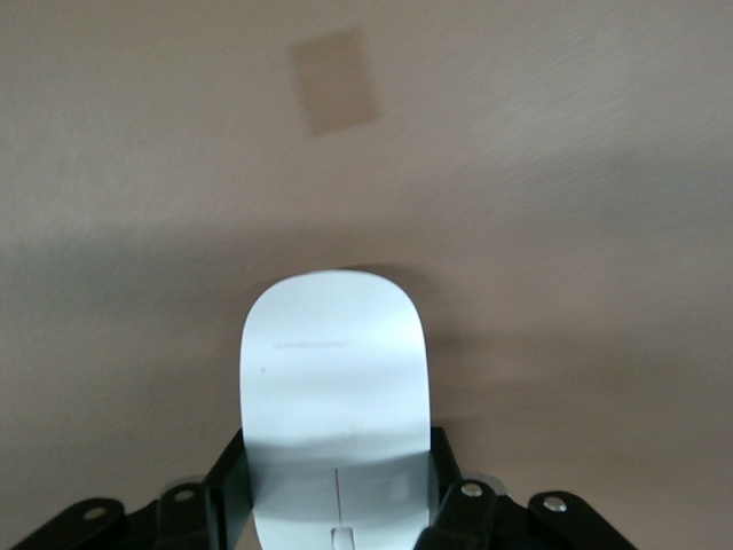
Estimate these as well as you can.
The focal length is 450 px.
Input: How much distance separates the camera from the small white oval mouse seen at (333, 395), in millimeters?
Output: It's about 144 millimeters away.
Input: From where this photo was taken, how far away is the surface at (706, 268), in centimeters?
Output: About 15.3 centimeters from the camera.
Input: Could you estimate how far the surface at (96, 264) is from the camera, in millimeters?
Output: Maybe 153 millimeters.
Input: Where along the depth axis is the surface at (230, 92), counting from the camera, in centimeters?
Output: Approximately 14.2 centimeters.
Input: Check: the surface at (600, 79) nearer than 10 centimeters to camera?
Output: no
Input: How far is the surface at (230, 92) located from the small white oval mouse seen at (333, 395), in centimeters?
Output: I get 10.3 centimeters.
